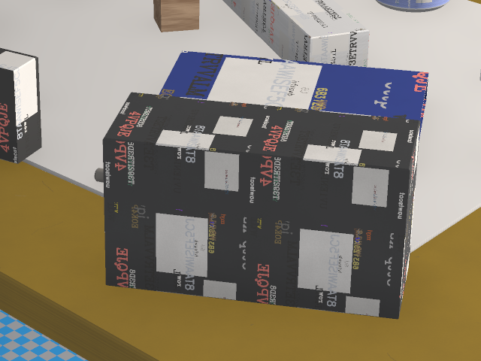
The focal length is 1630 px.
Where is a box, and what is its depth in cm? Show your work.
Position in the image: (260, 203)
Endpoints: (104, 190), (412, 220)
Span in pixels = √((412 - 104)² + (220 - 190)²) = 309 px
True span ≈ 17.3 cm
Distance = focal length × true span / span in pixels = 1630 × 17.3 / 309 = 91.3 cm
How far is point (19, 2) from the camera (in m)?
1.315
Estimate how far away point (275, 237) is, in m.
0.903
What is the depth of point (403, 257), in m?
0.900
